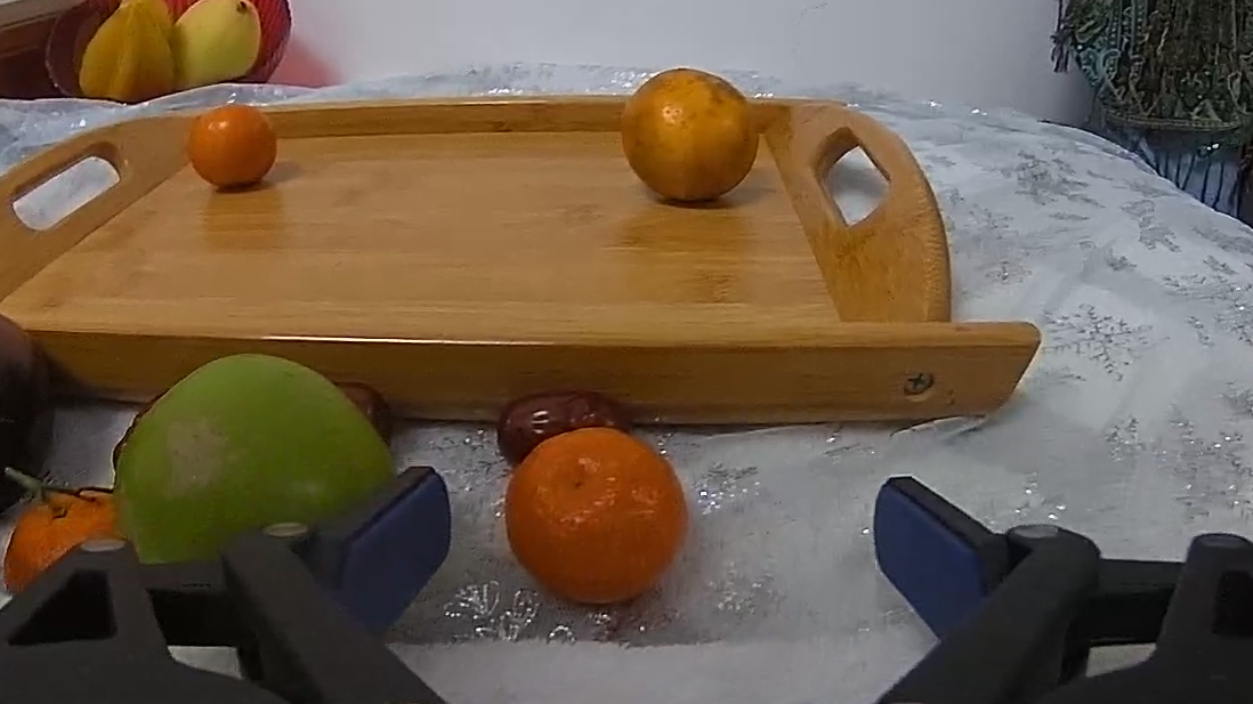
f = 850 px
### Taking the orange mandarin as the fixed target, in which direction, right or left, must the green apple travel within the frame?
right

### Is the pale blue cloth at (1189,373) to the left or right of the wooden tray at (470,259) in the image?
right

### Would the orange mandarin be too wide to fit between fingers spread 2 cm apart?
Yes

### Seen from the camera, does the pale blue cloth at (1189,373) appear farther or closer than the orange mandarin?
farther

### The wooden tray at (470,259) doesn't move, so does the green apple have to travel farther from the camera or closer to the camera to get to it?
farther

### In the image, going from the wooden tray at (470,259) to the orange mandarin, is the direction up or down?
down

